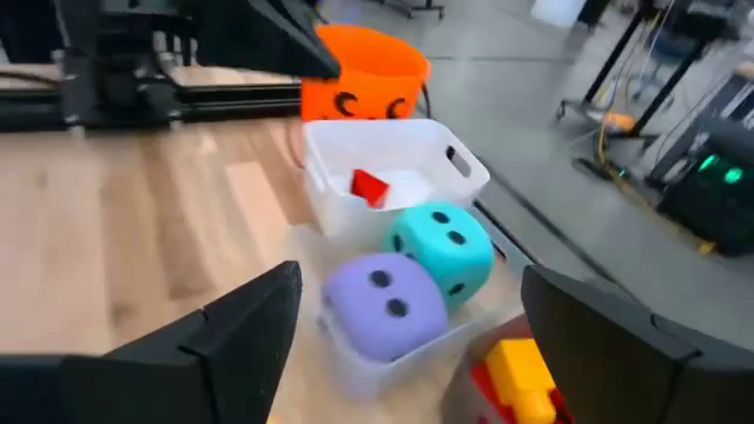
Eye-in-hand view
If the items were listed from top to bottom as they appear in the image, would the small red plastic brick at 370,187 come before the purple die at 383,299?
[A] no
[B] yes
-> [B]
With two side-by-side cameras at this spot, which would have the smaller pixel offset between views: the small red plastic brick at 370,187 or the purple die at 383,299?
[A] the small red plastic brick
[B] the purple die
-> [A]
